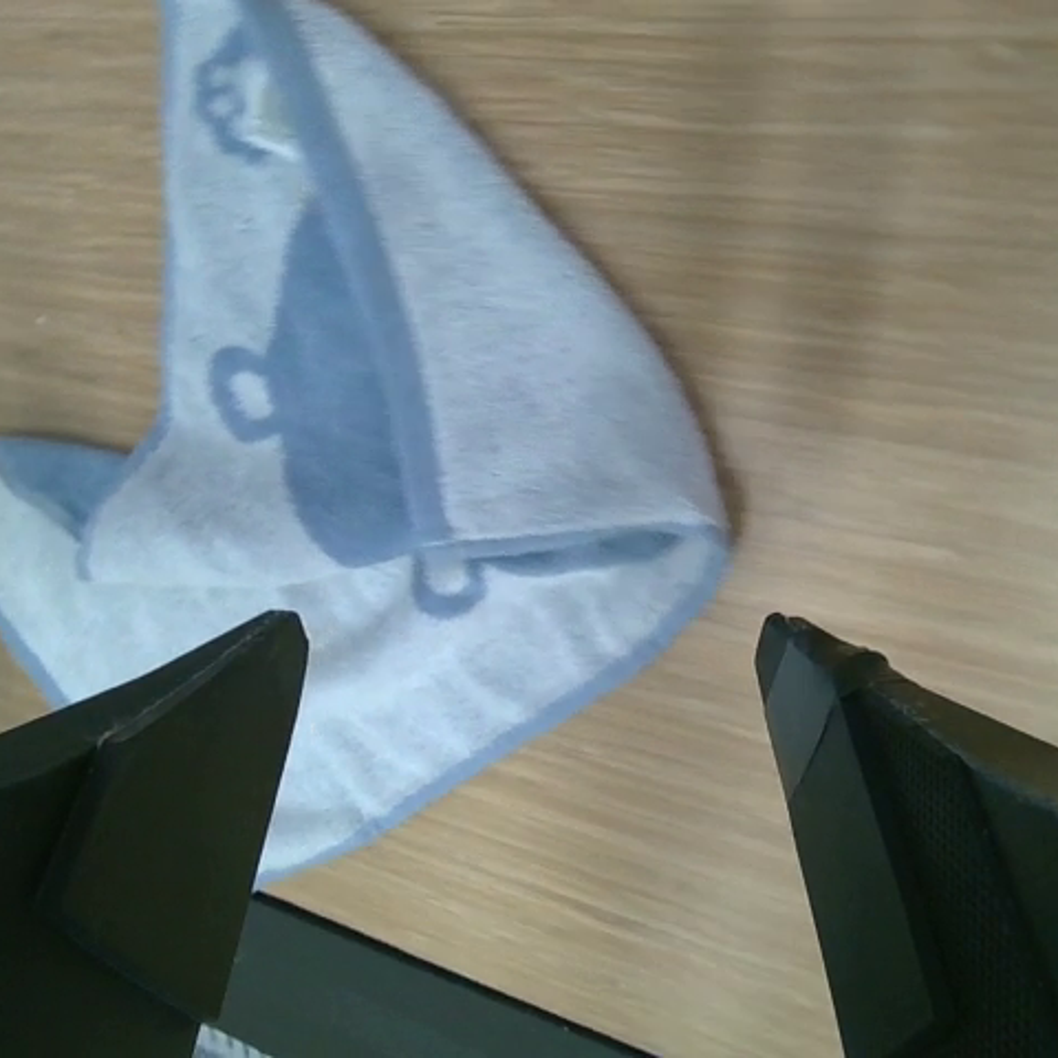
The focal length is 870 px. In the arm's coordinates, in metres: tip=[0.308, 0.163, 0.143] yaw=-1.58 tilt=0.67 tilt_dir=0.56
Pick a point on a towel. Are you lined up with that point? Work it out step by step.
Towel: at (424, 446)
Spot straight below the gripper: (701, 464)
Error right in the image ~ -0.096 m
Error up in the image ~ -0.004 m
Image right, in the arm's axes = (cos(yaw), sin(yaw)) = (cos(-1.58), sin(-1.58)) = (-0.009, -1.000)
Image up, in the arm's axes = (-sin(yaw), cos(yaw)) = (1.000, -0.009)
Move = error right * image right + error up * image up = -0.096 * (-0.009, -1.000) + (-0.004) * (1.000, -0.009) = (-0.003, 0.096) m
Target = tip + move = (0.308, 0.163) + (-0.003, 0.096) = (0.305, 0.259) m
Distance to move = sqrt((-0.003)**2 + 0.096**2) = 0.096 m
Lined up (within 0.02 m)? 0.096 >= 0.02, so no
